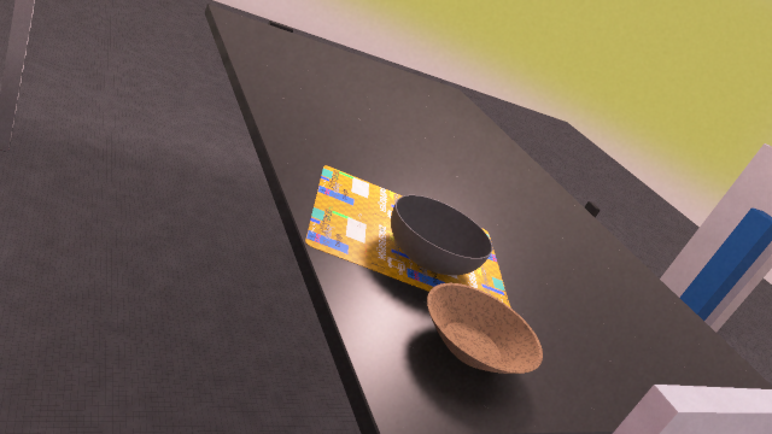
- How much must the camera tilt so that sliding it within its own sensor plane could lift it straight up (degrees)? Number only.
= 25
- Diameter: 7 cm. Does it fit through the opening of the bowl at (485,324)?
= Yes
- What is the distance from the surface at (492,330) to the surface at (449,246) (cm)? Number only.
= 20
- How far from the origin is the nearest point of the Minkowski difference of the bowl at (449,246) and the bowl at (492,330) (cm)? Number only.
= 4
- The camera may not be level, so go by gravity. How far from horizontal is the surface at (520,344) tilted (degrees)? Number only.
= 43
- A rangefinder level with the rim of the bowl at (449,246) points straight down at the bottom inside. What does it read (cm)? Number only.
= 6
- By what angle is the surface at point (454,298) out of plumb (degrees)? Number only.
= 46
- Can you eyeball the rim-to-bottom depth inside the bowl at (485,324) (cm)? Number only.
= 3
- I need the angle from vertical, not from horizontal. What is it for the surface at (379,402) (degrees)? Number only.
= 90
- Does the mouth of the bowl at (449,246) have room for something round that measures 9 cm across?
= Yes
